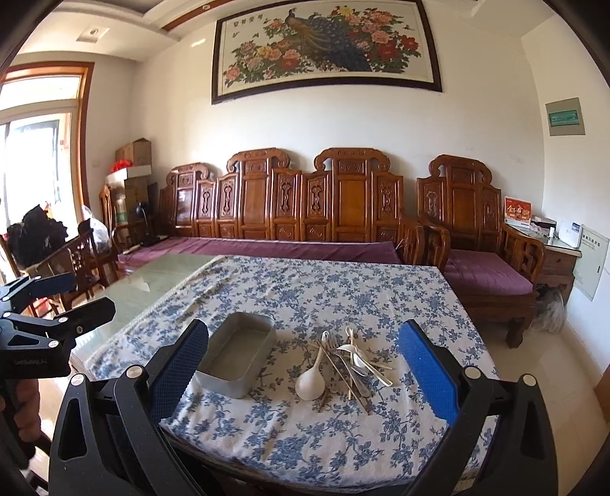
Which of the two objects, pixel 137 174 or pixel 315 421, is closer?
pixel 315 421

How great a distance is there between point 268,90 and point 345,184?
95.6 cm

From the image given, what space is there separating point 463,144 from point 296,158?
1.262m

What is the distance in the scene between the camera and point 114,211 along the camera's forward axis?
158.8cm

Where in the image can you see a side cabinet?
[557,263]

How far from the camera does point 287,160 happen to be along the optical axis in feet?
5.246

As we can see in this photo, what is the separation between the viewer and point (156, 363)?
74 millimetres

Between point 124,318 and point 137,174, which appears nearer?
point 124,318

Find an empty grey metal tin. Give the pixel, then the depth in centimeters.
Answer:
[236, 359], 47.1 centimeters

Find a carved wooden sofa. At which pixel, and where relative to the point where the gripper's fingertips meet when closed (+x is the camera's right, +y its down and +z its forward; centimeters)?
(290, 214), offset (-9.5, -34.3, 151.6)

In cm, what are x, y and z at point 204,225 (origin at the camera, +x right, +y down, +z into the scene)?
(-83.2, -27.1, 183.4)

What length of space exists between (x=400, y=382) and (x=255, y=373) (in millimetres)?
287

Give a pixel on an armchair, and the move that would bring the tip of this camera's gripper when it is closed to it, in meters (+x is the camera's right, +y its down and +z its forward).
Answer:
(480, 244), offset (1.254, -0.128, 1.185)

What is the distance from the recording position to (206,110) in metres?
1.615

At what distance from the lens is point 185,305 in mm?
673

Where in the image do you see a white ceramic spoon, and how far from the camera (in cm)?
[311,384], 38.2 cm

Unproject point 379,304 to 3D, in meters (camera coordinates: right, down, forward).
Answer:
(0.224, 0.138, 0.664)

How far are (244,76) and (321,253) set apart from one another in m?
1.551

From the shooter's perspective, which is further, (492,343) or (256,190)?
(256,190)

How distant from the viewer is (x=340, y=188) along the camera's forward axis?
60.57 inches

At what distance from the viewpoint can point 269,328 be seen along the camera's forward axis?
54.4 cm

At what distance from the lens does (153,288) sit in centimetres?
77.2
